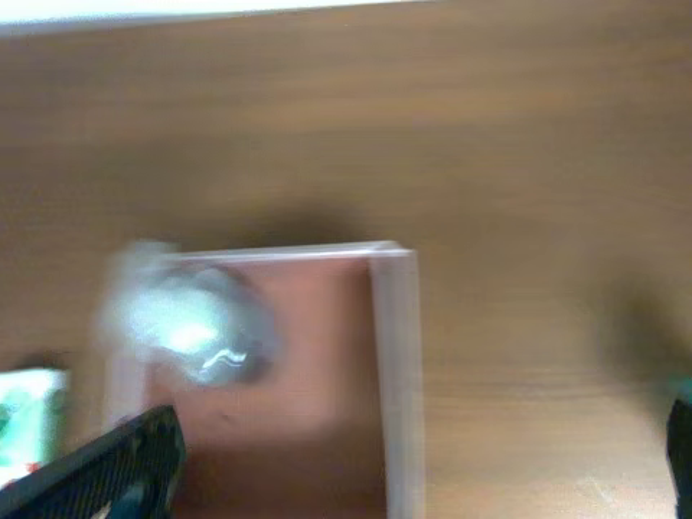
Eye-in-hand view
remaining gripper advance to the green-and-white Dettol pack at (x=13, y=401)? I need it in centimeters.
22.2 centimeters from the fingertips.

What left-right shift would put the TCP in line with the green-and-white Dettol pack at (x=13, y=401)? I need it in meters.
About 0.325 meters to the left, I think.

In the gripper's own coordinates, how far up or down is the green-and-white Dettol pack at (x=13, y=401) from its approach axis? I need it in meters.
Move 0.193 meters down.

